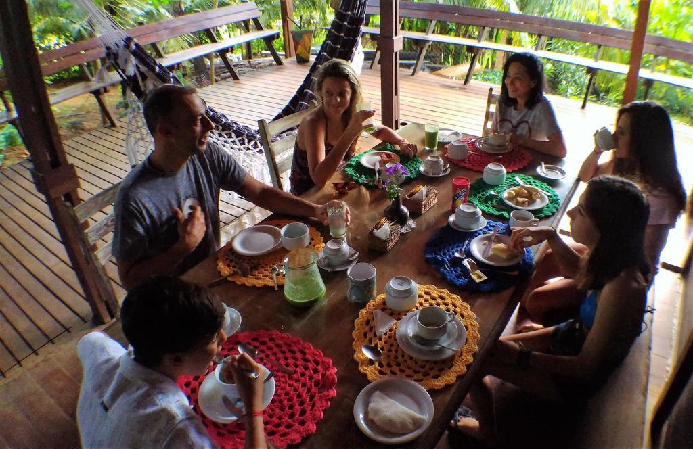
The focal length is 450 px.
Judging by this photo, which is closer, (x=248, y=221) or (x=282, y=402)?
(x=282, y=402)

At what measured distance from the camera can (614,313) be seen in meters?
1.17

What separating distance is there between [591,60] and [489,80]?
6.41 feet

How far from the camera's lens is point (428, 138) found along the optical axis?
2.17m

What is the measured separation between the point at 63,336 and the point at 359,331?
1903 millimetres

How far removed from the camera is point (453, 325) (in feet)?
3.83

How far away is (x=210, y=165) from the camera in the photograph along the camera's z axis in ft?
5.92

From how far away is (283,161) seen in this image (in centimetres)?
239

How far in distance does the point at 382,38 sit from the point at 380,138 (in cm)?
122

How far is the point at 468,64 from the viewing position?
5.88m

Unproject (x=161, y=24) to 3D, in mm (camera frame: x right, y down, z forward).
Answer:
(-2056, -2222, 4988)

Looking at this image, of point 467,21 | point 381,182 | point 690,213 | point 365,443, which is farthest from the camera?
point 467,21

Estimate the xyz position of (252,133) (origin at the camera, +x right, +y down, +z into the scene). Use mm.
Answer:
(-658, -639, 3152)

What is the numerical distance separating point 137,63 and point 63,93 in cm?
203

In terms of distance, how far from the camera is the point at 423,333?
1.11 meters

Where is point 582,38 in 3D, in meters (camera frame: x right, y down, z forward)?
(2.35, -1.86, 4.48)

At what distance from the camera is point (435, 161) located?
6.44 feet

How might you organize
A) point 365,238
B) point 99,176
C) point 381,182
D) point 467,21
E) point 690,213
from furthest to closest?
point 467,21, point 99,176, point 690,213, point 381,182, point 365,238

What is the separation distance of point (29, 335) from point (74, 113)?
4022 mm

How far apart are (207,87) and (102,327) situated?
13.8 feet

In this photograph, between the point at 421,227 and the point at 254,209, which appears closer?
the point at 421,227

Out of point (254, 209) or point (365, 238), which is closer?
point (365, 238)

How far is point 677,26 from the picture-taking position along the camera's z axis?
5371mm
